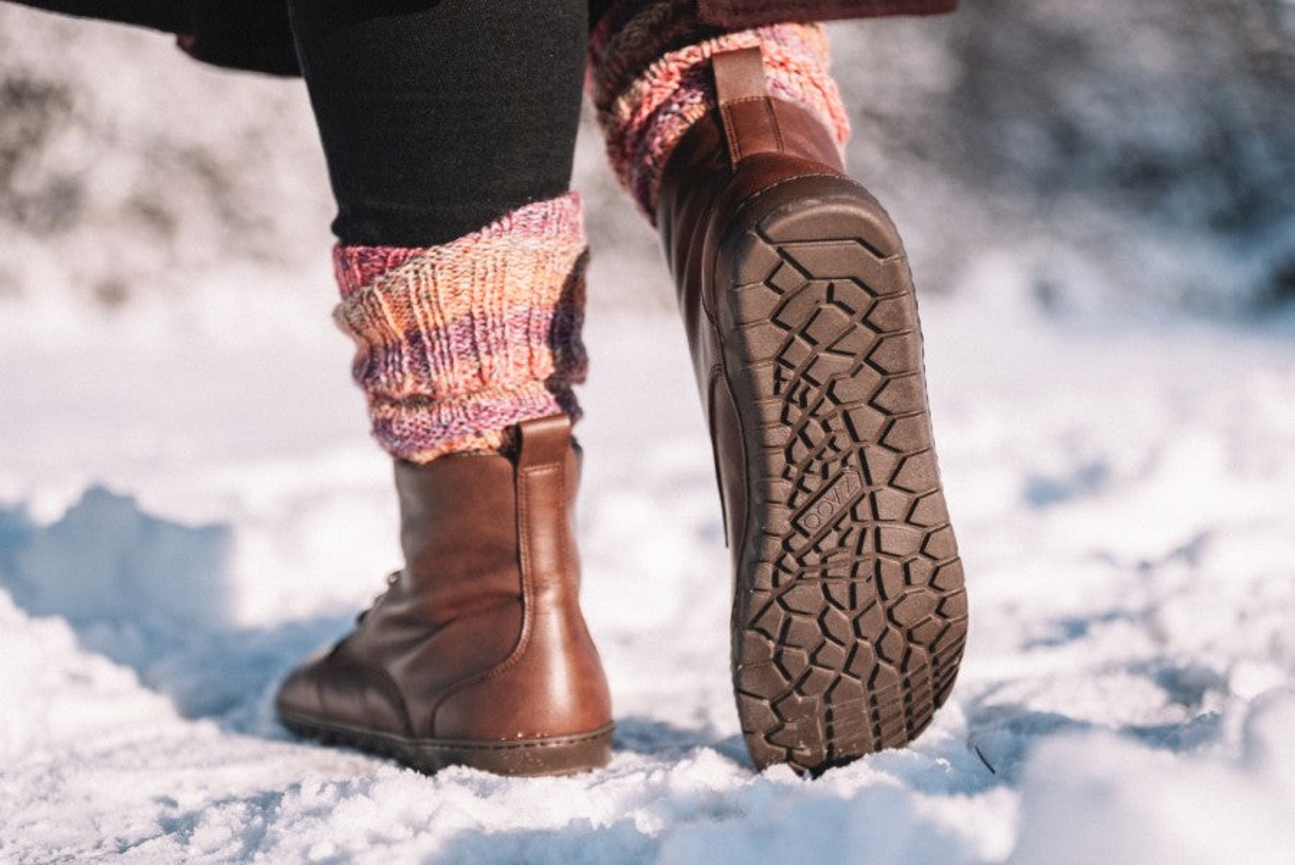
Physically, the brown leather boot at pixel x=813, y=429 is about 281 millimeters in length.
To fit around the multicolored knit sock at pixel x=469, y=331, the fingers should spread 91 millimeters.
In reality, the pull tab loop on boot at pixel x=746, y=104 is 21 millimeters wide.
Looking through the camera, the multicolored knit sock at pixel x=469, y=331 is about 859 millimeters away.
